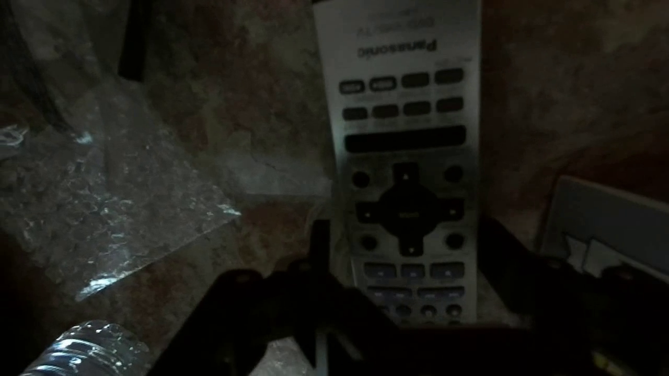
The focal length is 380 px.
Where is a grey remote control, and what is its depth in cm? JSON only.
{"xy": [405, 122], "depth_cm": 13.2}
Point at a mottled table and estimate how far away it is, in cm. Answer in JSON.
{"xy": [262, 67], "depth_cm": 16.3}
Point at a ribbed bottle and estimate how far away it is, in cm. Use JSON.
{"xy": [99, 347], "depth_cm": 23.4}
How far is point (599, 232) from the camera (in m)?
0.142
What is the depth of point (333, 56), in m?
0.128
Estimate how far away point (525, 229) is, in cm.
16.8
